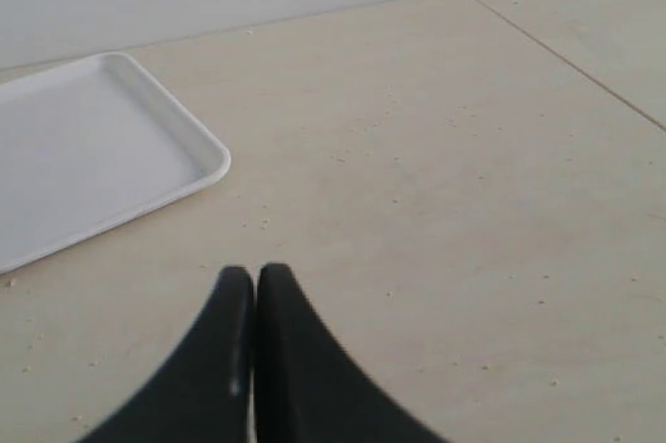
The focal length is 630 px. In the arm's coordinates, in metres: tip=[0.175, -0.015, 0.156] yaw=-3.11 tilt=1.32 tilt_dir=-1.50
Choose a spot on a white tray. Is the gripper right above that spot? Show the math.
White tray: pixel (48, 158)
Spot straight below the gripper: below the picture
Gap right in the picture ~ -0.191 m
Gap up in the picture ~ 0.327 m
Picture right, in the arm's axes = (cos(yaw), sin(yaw)) = (cos(-3.11), sin(-3.11)) = (-1.000, -0.032)
Picture up, in the arm's axes = (-sin(yaw), cos(yaw)) = (0.032, -1.000)
Move = gap right * picture right + gap up * picture up = -0.191 * (-1.000, -0.032) + 0.327 * (0.032, -1.000) = (0.201, -0.321) m
Target = tip + move = (0.175, -0.015) + (0.201, -0.321) = (0.376, -0.336) m
Length of the move = sqrt(0.201**2 + (-0.321)**2) = 0.379 m
Lined up (within 0.02 m)? 0.379 >= 0.02, so no
